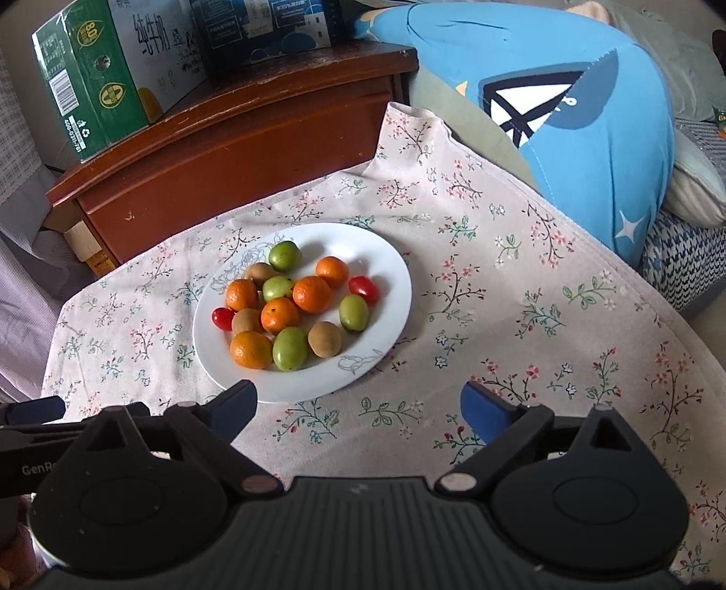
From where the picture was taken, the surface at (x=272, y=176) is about 40.0 cm away.
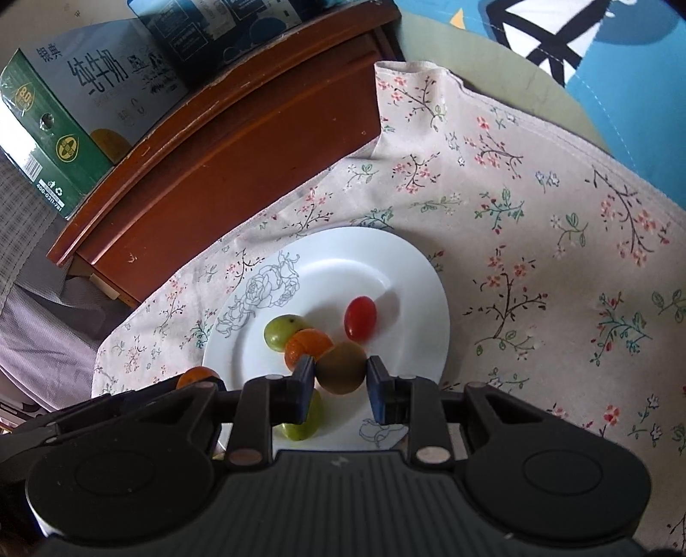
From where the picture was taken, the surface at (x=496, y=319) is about 18.5 cm away.
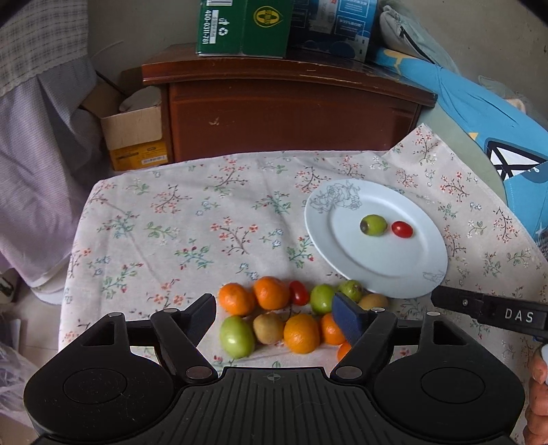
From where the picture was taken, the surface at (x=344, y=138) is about 41.6 cm away.
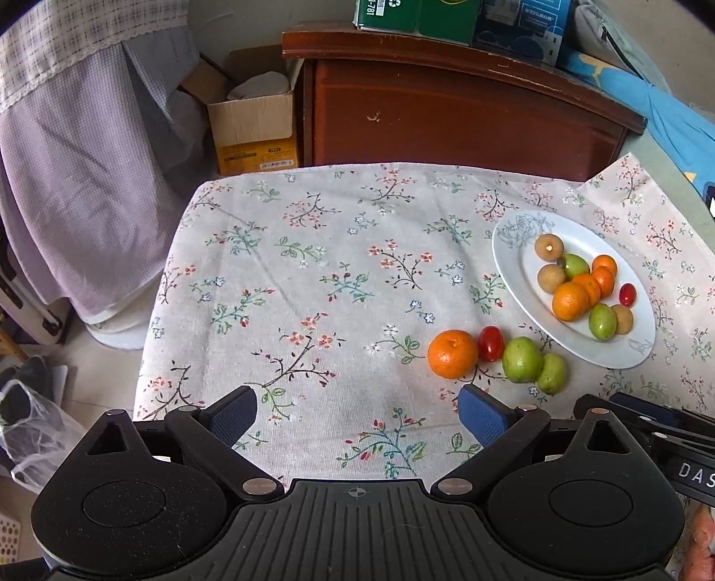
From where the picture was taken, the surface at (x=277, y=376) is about 21.0 cm away.
